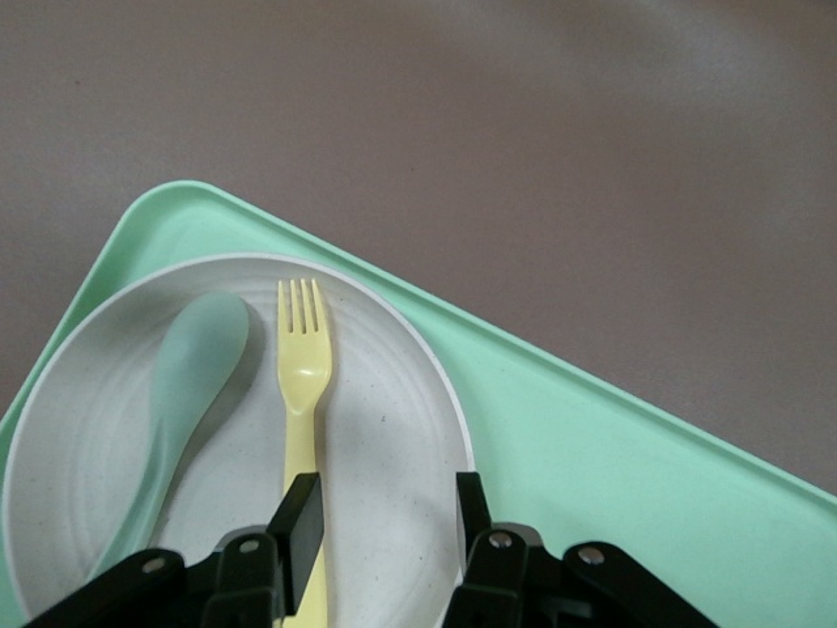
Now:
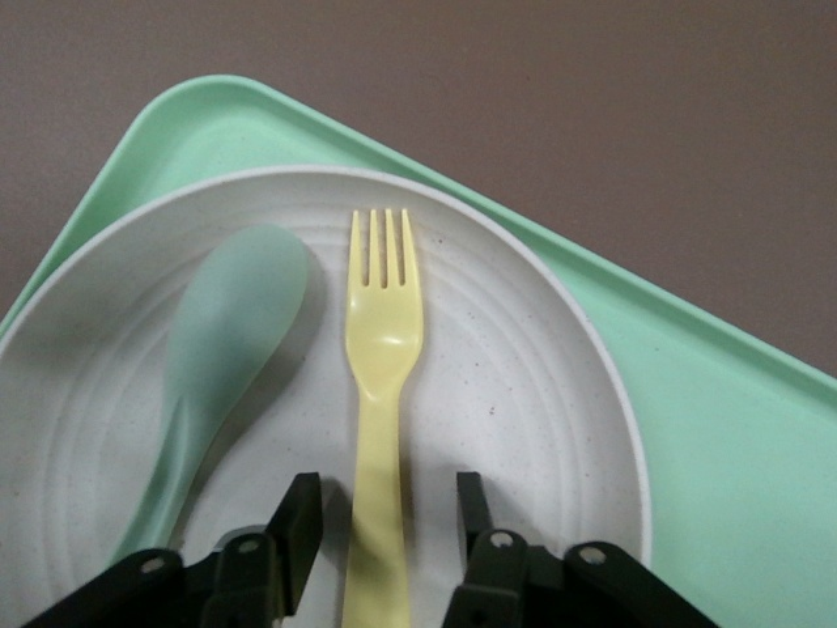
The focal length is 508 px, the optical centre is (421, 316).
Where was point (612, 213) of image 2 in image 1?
[477, 269]
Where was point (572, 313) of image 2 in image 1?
[424, 351]
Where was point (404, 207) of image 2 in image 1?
[313, 277]
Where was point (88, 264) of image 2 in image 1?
[94, 327]
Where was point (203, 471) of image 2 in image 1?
[180, 468]
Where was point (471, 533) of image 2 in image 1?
on the gripper
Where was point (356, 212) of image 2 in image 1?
[280, 281]
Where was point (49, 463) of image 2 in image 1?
[71, 466]
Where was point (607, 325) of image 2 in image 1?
[470, 353]
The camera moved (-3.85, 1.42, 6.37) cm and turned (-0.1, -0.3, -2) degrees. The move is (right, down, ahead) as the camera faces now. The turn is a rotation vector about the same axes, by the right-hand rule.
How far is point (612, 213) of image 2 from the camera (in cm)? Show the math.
In image 1: (477, 269)
Lens distortion: small
Corrected for the turn = (477, 269) rotated by (0.1, 0.3, 2) degrees = (481, 270)
Disparity in x = 481 − 612 = -131 px
Pixels from centre = 481 − 421 = 60 px
Depth = (focal length × move right − pixels from centre × move ahead) / disparity = (508 × (-3.85) − 60 × 6.37) / (-131) = (-1955.8 − 382.2) / (-131) = -2338 / (-131) = 17.8 cm
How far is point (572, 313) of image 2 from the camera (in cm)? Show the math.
In image 1: (424, 351)
Lens distortion: small
Corrected for the turn = (424, 351) rotated by (0.1, 0.3, 2) degrees = (425, 350)
Disparity in x = 425 − 572 = -147 px
Pixels from centre = 425 − 421 = 4 px
Depth = (focal length × move right − pixels from centre × move ahead) / disparity = (508 × (-3.85) − 4 × 6.37) / (-147) = (-1955.8 − 25.48) / (-147) = -1981.28 / (-147) = 13.5 cm
